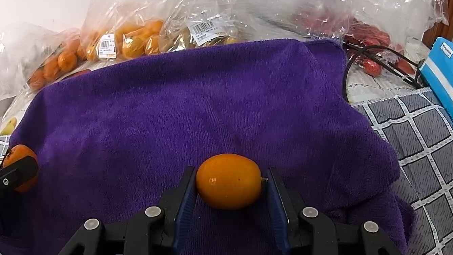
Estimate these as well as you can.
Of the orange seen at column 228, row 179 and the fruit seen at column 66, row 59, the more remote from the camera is the fruit.
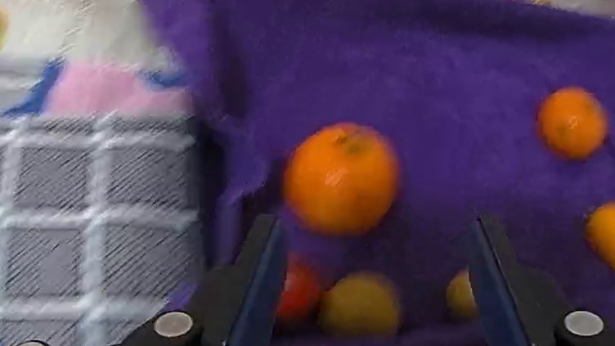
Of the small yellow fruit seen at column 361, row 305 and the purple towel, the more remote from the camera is the purple towel.
